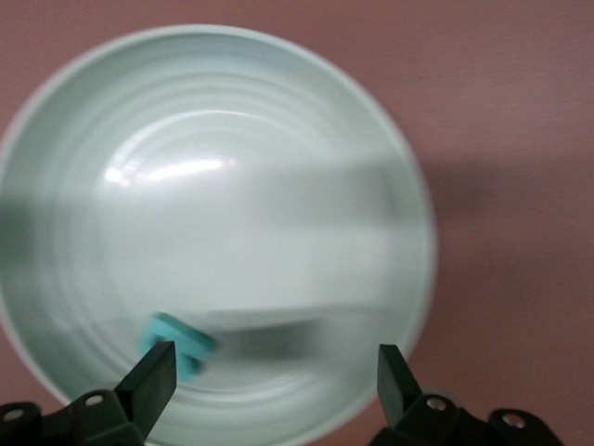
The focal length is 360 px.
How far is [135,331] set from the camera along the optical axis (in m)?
0.189

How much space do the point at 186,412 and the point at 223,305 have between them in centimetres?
6.1

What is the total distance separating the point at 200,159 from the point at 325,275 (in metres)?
0.085

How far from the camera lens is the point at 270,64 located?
0.506 feet

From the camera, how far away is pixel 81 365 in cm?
18.1

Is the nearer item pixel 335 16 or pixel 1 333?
pixel 335 16

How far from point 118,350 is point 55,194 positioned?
0.085 meters

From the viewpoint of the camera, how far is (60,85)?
5.81 inches

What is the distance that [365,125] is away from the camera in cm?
15.6

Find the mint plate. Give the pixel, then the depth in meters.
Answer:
(390, 167), 0.159 meters

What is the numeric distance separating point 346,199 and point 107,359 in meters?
0.149

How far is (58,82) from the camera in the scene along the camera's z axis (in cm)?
14.6

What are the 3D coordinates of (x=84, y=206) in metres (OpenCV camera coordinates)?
(-0.107, -0.010, 0.177)

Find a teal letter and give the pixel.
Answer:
[178, 347]

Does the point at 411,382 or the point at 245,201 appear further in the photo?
the point at 245,201

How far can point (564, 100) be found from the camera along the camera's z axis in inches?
7.01

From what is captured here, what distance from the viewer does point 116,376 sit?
187 millimetres

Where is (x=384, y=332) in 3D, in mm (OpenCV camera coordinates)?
(41, 51, 175)

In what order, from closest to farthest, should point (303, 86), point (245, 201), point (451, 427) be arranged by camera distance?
point (451, 427), point (303, 86), point (245, 201)
